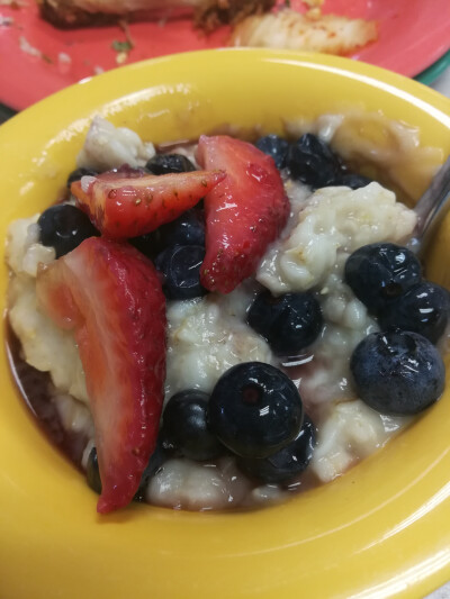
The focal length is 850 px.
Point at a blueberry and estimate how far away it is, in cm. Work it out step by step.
Location: (254, 409)
Edge pixels: (230, 369), (280, 448)
Size in pixels = √((280 − 230)² + (448 − 369)²) = 93 px
Actual size ≈ 1.4 cm
Distance = focal length × actual size / size in pixels = 850 × 1.4 / 93 = 12.8 cm
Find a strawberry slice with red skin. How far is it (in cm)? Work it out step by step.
Location: (114, 352)
Edge pixels: (96, 237), (132, 498)
Size in pixels = √((132 − 96)² + (498 − 237)²) = 263 px
Actual size ≈ 4.1 cm
Distance = focal length × actual size / size in pixels = 850 × 4.1 / 263 = 13.3 cm
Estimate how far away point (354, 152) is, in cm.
17.0
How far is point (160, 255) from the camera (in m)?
0.144
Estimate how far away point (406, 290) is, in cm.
14.1
